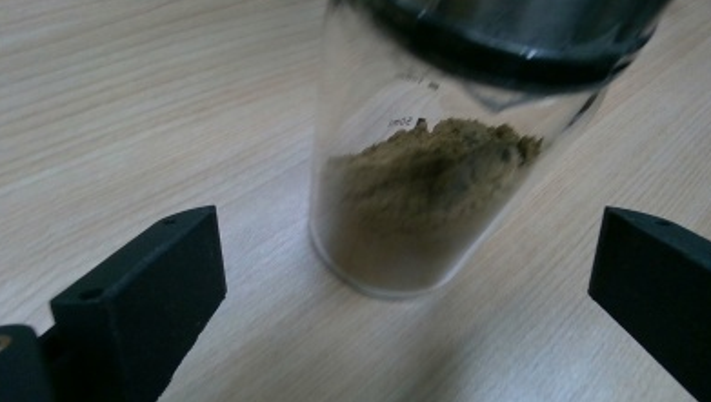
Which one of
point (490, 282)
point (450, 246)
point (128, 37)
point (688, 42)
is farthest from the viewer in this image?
point (688, 42)

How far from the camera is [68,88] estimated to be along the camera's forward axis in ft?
0.645

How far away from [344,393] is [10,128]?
0.185 m

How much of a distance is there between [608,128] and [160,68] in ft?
0.897

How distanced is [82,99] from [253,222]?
4.29 inches

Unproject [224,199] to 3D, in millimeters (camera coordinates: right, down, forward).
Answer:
(-58, -1, 177)

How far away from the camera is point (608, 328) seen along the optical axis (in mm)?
171

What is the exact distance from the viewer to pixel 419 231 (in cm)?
12.9

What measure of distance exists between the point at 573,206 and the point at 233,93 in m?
0.192

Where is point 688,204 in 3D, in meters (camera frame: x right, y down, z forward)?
(0.192, 0.002, 0.221)

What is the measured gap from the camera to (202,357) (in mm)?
141

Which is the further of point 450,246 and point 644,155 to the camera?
point 644,155

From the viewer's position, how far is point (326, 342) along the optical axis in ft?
0.490

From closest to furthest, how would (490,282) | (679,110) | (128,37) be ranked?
(490,282) < (128,37) < (679,110)

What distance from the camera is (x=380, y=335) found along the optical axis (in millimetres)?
154

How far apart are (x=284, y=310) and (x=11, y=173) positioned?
129 mm

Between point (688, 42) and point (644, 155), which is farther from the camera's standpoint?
point (688, 42)

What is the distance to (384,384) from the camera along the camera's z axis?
145 millimetres

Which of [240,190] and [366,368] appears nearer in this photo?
[366,368]

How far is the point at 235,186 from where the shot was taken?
0.595 ft

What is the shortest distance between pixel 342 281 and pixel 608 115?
0.717 feet

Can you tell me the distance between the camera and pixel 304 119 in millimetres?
211

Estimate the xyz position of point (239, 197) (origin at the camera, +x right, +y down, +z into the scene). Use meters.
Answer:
(-0.052, -0.002, 0.179)
